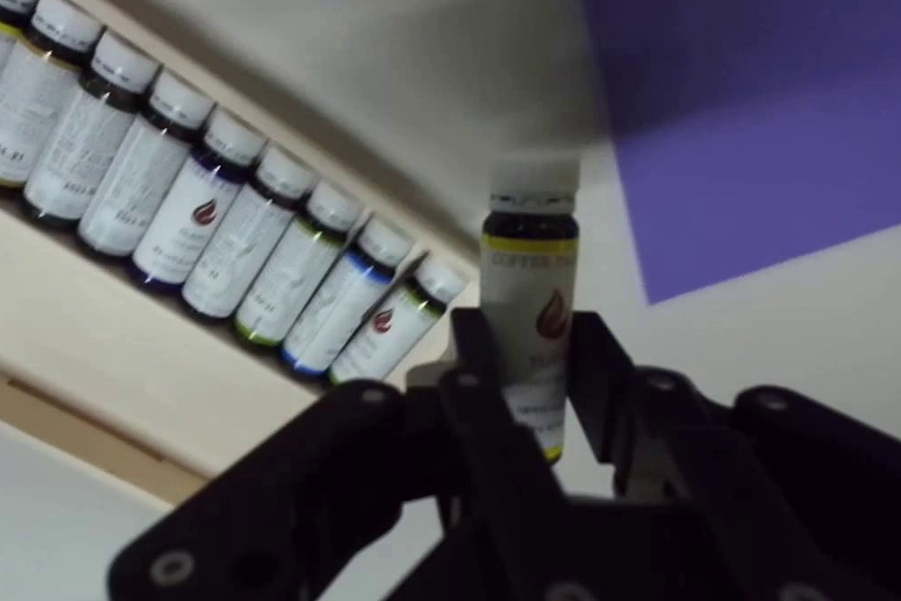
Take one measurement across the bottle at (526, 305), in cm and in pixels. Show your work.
Real size ~ 2.3 cm
Endpoints: (479, 303), (572, 308)
Apparent size = sqrt((572 - 479)**2 + (308 - 303)**2) = 93 px
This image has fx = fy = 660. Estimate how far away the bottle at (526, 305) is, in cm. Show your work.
Depth = focal length * real size / apparent size = 660 * 2.3 / 93 = 16.3 cm
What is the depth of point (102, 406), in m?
0.316
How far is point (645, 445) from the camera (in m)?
0.113
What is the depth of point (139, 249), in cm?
27.0
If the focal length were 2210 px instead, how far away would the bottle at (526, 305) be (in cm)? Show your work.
Depth = focal length * real size / apparent size = 2210 * 2.3 / 93 = 54.7 cm
